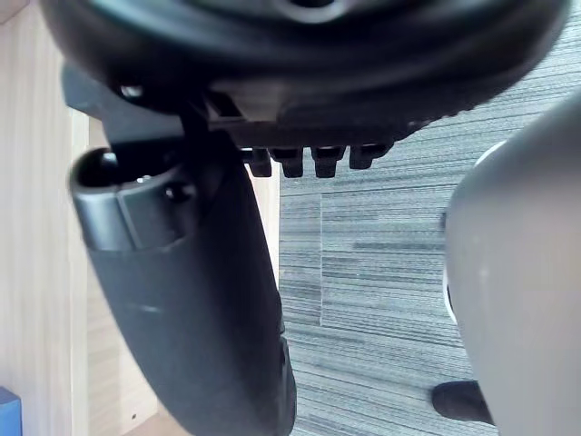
From this vantage point, how far off is the surface at column 500, row 193? Reply in plain English.
The surface at column 500, row 193 has a depth from the camera of 13.3 cm.
Would you say the surface at column 237, row 407 lies more than 20 cm from where the camera is? Write 1 for yes and 0 for no.
0
Is the surface at column 339, row 141 out past 20 cm from the camera? Write 1 for yes and 0 for no.
0
I want the one farther from the camera, the surface at column 390, row 411 or the surface at column 501, row 251. Reply in plain English.
Of the surface at column 390, row 411 and the surface at column 501, row 251, the one sitting further away is the surface at column 390, row 411.
